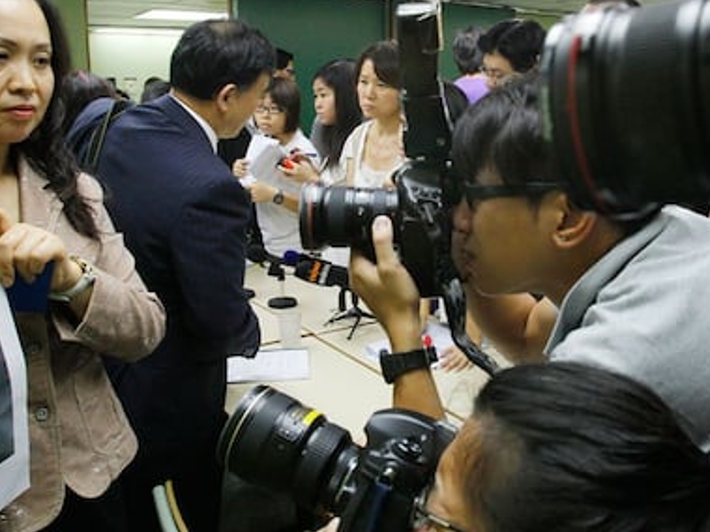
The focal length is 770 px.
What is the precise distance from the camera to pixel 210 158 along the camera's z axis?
1.64m

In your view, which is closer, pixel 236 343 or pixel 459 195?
pixel 459 195

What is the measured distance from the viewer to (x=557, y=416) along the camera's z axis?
67 centimetres

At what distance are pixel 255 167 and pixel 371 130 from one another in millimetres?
499

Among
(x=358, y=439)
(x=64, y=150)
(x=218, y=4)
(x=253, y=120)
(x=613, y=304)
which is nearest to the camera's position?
(x=613, y=304)

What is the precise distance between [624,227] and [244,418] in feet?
1.82

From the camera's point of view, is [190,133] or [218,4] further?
[218,4]

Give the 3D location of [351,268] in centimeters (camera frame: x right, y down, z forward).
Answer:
(-1, 1, 134)

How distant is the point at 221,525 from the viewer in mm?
2481

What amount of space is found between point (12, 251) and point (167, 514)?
428 mm

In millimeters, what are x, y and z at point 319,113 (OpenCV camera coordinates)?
(-173, -751, 3836)

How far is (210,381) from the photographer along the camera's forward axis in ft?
5.68

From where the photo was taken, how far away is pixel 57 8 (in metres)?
1.13

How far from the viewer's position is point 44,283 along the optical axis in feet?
3.13

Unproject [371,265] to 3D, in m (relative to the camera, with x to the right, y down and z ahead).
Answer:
(0.03, 0.00, 1.31)

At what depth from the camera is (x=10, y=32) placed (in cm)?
102

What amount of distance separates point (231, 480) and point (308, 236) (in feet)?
4.64

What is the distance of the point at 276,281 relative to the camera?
120 inches

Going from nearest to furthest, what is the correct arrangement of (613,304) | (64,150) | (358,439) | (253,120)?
1. (613,304)
2. (64,150)
3. (358,439)
4. (253,120)

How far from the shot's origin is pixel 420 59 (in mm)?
1193

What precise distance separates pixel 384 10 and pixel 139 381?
6.56 meters

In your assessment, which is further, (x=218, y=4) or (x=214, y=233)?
(x=218, y=4)

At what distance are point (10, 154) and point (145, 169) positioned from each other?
1.64 ft
